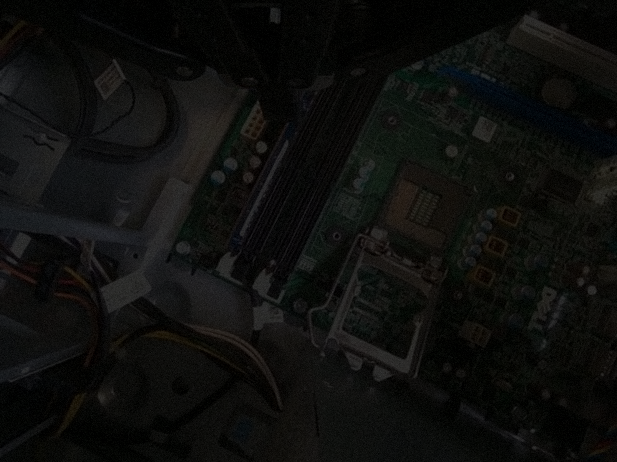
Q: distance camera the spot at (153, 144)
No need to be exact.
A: 23 cm
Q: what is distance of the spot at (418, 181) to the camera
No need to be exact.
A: 22 cm
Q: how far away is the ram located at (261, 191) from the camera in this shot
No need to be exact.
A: 19 cm
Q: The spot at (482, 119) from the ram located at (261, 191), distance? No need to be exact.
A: 14 cm
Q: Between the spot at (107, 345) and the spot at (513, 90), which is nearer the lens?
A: the spot at (107, 345)
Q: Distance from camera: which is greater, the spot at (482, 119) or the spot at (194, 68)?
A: the spot at (482, 119)
